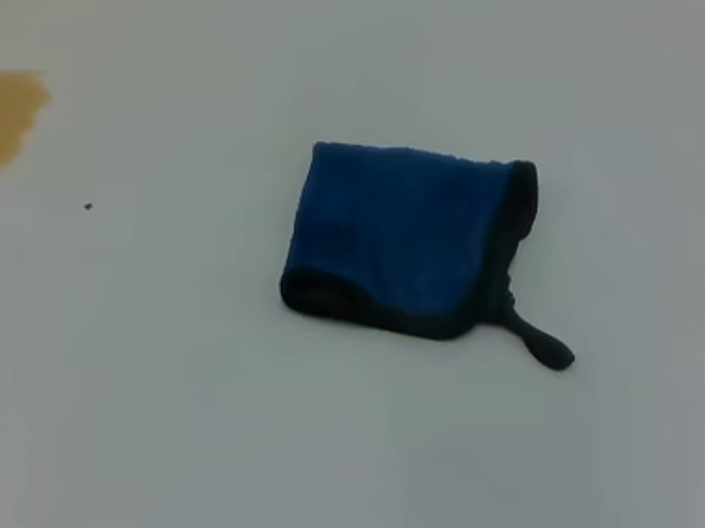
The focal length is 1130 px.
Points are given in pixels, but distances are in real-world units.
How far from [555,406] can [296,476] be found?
12.5 cm

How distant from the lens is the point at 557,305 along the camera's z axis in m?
0.557

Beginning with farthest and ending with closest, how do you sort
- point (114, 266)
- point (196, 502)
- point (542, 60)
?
point (542, 60)
point (114, 266)
point (196, 502)

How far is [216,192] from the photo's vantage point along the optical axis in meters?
0.595

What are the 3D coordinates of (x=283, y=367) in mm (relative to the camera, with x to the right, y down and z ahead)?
(-33, 49, 534)

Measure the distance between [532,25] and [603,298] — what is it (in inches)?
7.53

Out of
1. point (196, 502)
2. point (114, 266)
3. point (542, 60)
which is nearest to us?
point (196, 502)

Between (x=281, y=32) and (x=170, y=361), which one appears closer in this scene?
(x=170, y=361)

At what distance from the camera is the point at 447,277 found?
548mm

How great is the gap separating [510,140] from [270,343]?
0.180 meters

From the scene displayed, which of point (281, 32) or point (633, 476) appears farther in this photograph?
point (281, 32)

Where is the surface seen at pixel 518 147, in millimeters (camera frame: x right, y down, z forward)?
(89, -62, 616)

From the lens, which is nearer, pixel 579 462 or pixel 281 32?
pixel 579 462

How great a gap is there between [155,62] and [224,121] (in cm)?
6.0

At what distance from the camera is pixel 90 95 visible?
0.631 m

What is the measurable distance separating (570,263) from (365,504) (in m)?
0.168

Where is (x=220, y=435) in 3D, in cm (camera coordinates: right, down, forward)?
(-6.0, 7.9, 51.1)

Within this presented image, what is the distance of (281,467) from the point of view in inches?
19.77

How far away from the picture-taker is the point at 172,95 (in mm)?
633

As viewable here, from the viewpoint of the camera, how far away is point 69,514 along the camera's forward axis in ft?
1.598

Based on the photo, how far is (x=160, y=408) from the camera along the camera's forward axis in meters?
0.519

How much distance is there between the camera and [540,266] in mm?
571

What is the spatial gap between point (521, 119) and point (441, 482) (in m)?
0.224
